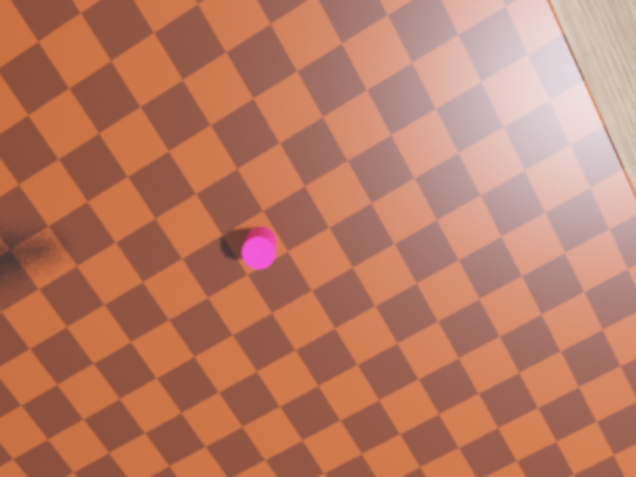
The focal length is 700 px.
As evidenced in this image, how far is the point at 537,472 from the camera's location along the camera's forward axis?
42.9 centimetres

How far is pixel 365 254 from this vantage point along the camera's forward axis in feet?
1.294

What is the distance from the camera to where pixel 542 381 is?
415 millimetres

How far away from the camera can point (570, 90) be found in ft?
1.241

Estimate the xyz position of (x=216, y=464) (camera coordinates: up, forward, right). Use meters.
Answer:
(-0.140, 0.421, -0.063)

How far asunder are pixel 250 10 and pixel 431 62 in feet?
0.316

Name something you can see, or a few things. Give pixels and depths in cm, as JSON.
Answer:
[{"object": "cap", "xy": [259, 247], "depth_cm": 36.5}]

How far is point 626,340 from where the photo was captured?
41.1 centimetres

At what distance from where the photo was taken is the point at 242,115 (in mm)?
375

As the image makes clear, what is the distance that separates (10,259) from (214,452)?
0.543 ft

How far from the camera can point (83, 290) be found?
39.4cm

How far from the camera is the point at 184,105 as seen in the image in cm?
37.3

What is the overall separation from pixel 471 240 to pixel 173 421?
20.6 centimetres

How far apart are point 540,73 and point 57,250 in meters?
0.278

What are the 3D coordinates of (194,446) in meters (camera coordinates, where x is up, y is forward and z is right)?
(-0.127, 0.418, -0.076)
